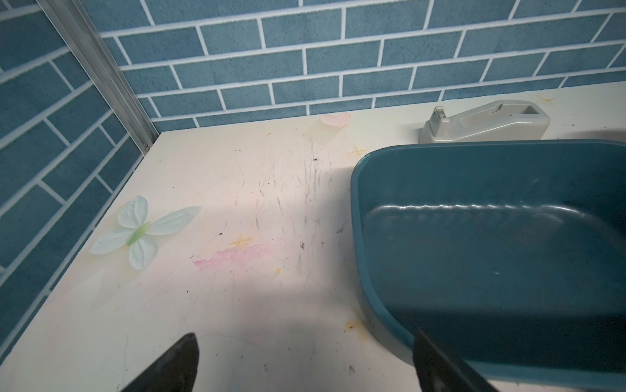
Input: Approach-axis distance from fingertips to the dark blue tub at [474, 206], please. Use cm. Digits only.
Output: 14.3
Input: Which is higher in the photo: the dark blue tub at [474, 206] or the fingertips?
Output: the dark blue tub at [474, 206]
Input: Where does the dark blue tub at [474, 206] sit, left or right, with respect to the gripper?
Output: right
